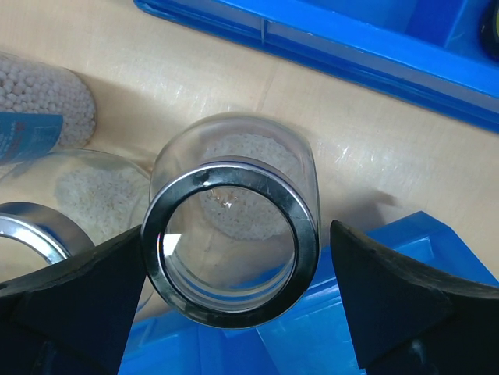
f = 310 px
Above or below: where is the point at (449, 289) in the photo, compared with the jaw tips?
below
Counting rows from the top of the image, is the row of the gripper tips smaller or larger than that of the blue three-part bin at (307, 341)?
smaller
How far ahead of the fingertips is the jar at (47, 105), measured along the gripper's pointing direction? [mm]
about 56 mm
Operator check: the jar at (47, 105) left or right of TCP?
left
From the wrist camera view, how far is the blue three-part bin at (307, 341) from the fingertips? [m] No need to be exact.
about 0.14 m
